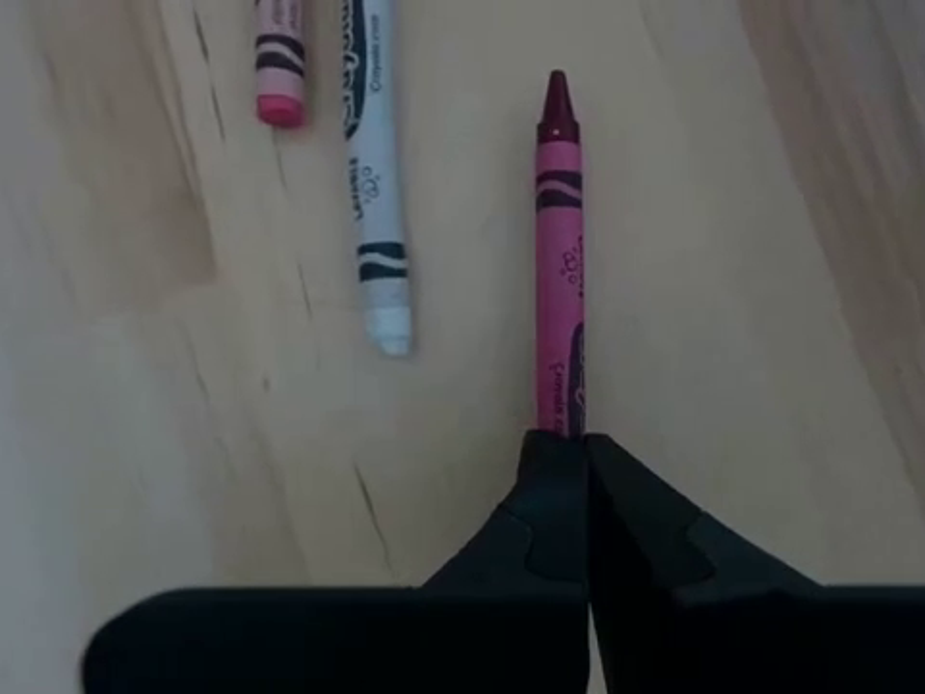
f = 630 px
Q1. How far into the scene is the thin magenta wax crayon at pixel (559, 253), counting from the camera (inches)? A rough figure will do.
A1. Looks like 4 in.

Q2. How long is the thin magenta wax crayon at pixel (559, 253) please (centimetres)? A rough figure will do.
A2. 6 cm end to end.

